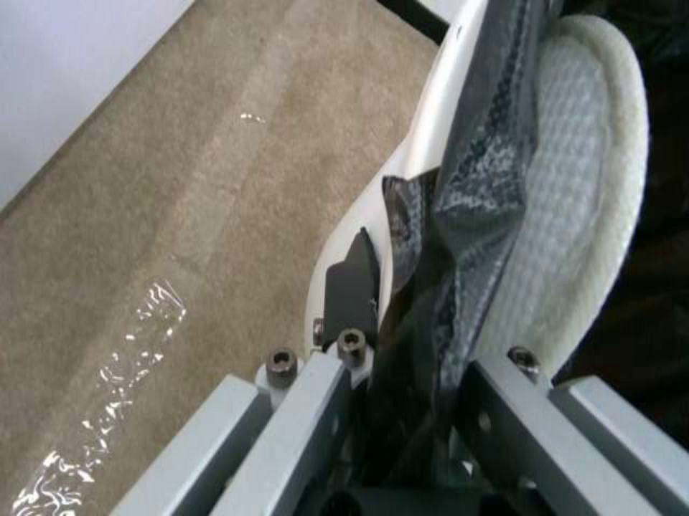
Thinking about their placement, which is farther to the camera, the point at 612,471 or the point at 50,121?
the point at 50,121

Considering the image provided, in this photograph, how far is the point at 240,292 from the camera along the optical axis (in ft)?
1.563

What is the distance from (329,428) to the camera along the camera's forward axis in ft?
0.265

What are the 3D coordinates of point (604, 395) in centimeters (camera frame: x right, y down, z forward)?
(5.8, 2.4, 7.8)

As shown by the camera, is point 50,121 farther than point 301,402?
Yes

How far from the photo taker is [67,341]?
1.250ft

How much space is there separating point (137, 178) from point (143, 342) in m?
0.181

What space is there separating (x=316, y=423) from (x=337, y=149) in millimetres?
608

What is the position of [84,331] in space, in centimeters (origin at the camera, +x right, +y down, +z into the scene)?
(-29.2, 6.3, 39.0)

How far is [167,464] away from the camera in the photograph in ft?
0.212

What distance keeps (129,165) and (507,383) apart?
1.770ft

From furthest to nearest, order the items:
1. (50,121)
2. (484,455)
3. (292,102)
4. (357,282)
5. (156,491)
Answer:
(292,102)
(50,121)
(357,282)
(484,455)
(156,491)

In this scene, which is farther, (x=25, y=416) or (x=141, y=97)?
(x=141, y=97)

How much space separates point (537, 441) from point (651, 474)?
19mm

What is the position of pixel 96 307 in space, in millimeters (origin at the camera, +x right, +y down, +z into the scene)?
(-288, 44, 404)

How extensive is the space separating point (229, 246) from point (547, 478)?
47.7 centimetres

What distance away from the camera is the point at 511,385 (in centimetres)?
8.1

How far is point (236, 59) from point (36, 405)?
1.631ft

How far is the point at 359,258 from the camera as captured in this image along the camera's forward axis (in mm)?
123

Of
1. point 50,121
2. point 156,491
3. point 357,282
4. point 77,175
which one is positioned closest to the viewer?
point 156,491

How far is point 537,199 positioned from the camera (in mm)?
109

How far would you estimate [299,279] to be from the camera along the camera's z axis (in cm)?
51.8

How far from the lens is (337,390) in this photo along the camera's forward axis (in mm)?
83
